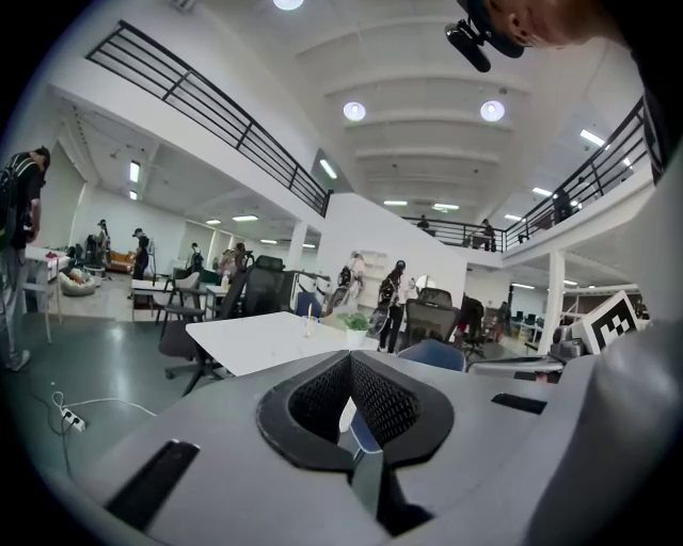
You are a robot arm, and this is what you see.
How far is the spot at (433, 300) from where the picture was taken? 130.6 centimetres.
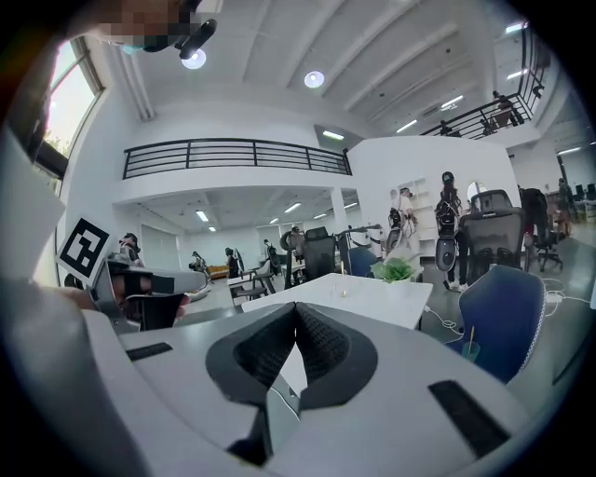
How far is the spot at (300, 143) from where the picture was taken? 367.8 centimetres.
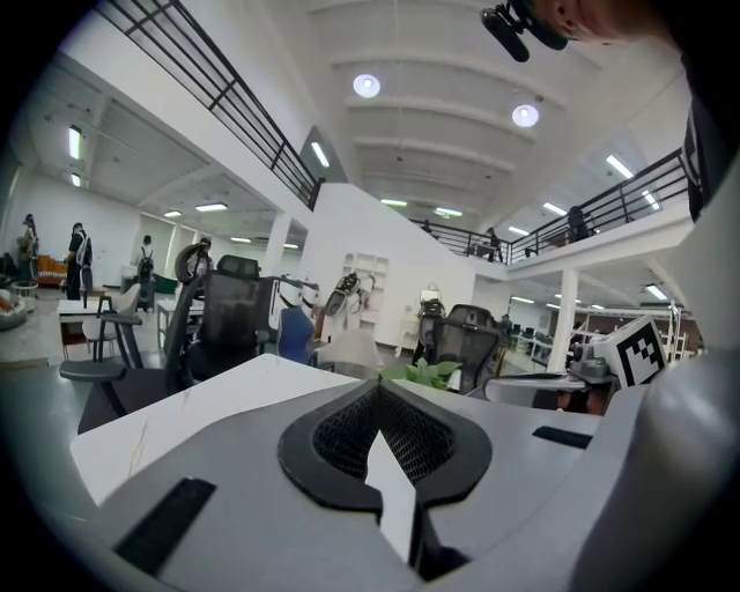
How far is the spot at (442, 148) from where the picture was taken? 418.6 centimetres.
